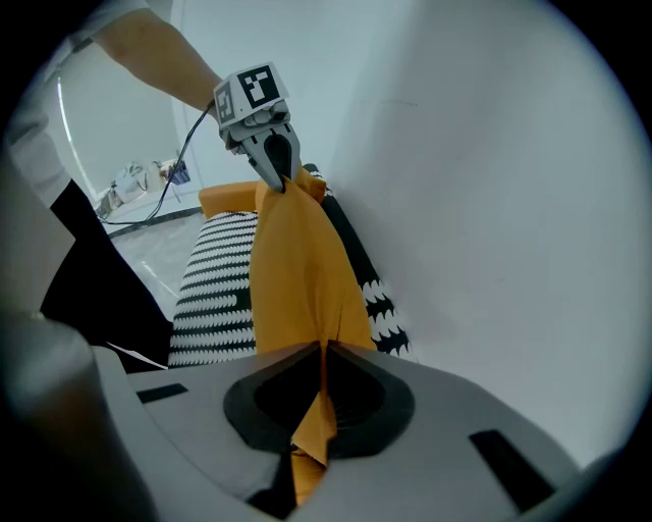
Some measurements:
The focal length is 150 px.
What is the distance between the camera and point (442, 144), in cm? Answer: 14.2 centimeters.
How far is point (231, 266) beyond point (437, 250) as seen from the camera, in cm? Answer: 40.3 centimeters.
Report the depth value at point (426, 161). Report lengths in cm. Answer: 17.6 centimeters.
